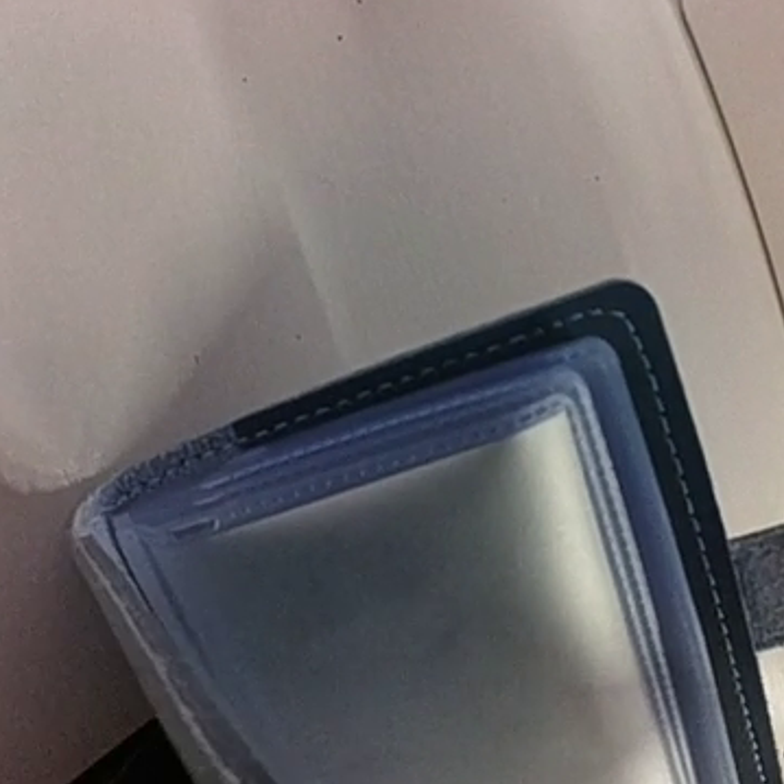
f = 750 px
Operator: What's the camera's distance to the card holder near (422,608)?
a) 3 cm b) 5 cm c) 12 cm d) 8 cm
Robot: d
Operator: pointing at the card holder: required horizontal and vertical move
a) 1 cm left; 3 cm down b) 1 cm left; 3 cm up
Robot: b
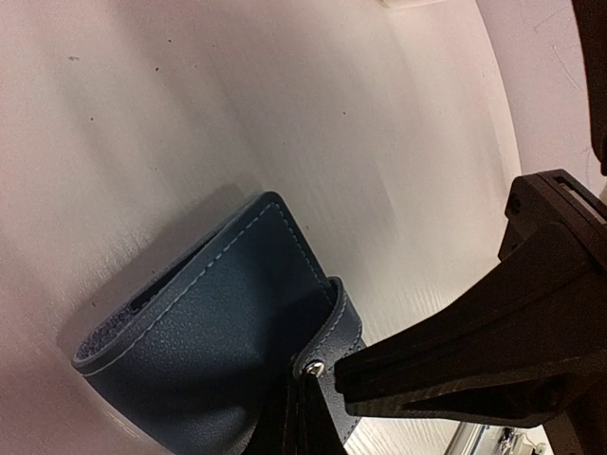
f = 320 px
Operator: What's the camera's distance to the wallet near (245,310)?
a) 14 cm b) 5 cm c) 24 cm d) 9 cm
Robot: d
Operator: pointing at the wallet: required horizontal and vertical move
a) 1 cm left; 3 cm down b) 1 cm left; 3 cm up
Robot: b
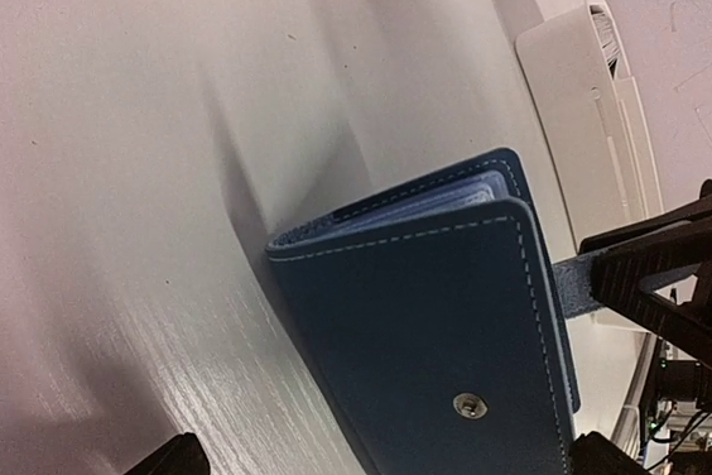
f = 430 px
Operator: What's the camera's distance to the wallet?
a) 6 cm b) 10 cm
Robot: b
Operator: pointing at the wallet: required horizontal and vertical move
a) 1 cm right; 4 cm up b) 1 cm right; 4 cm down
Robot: a
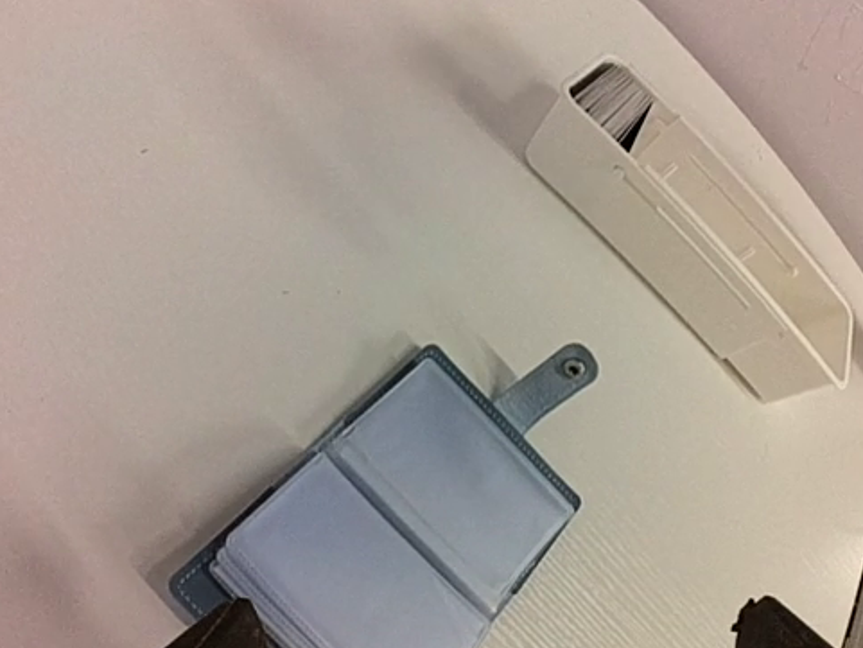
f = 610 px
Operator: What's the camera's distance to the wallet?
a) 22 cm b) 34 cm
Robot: a
